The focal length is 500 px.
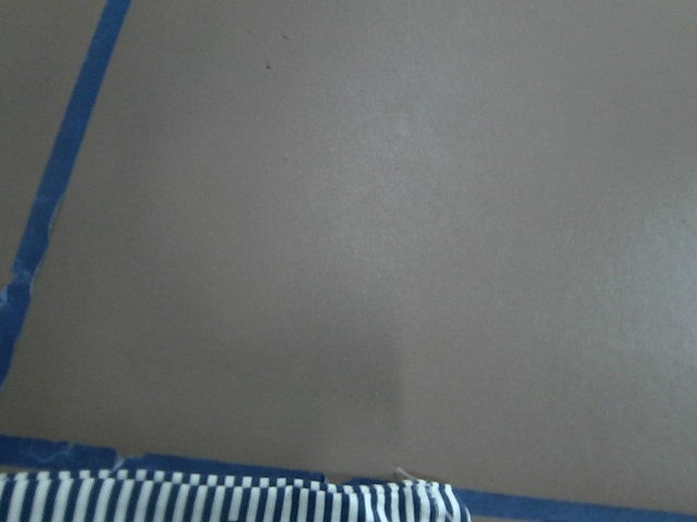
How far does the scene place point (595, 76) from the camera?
31.2 cm

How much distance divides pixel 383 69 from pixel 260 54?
65mm

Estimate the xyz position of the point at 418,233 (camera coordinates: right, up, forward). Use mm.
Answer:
(34, 13, 246)

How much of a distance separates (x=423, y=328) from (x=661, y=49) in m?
0.268

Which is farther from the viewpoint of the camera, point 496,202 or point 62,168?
point 496,202

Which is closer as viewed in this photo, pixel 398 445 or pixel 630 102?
pixel 398 445

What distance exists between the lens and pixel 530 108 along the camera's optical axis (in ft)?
0.951

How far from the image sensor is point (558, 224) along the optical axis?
10.64 inches

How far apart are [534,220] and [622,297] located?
6.2 centimetres

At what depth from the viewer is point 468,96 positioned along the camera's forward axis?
280 millimetres

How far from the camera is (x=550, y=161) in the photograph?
0.282 m

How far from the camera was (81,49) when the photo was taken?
0.227m

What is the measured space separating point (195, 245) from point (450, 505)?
0.499 ft

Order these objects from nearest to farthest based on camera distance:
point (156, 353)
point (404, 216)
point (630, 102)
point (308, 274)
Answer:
point (156, 353) < point (308, 274) < point (404, 216) < point (630, 102)

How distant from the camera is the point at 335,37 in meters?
0.267

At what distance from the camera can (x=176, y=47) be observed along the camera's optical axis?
0.789 ft

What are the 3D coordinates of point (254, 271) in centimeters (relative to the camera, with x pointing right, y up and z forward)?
(-4.2, -0.5, 21.9)

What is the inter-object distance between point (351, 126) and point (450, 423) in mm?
150

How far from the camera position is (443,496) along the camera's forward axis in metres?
0.209

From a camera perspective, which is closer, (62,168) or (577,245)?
(62,168)

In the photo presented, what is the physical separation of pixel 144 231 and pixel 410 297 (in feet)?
0.395

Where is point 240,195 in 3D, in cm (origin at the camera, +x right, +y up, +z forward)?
(-5.0, 2.9, 22.7)

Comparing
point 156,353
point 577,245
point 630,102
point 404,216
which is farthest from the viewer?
point 630,102
